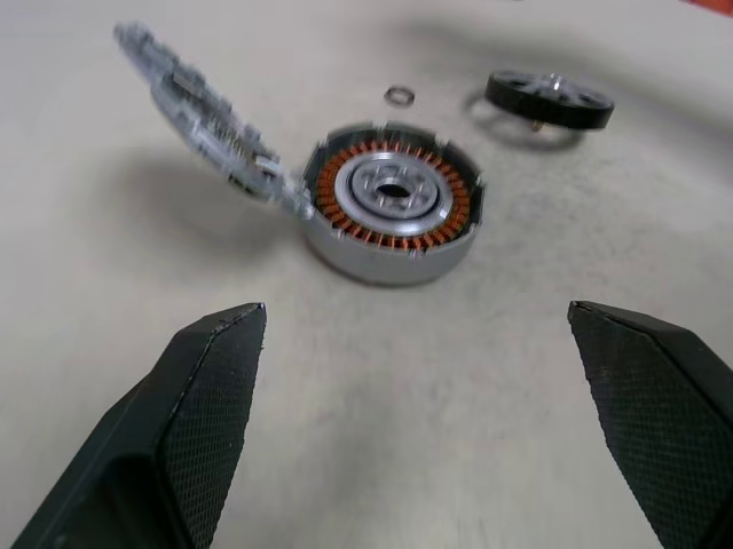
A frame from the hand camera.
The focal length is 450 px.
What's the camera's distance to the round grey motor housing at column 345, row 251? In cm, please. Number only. 16
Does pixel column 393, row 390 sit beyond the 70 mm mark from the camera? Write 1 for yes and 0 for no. 1
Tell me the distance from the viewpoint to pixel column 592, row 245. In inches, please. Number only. 8
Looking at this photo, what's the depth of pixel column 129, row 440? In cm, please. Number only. 6
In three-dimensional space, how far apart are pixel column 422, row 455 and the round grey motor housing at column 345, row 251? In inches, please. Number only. 3
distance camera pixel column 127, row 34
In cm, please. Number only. 13
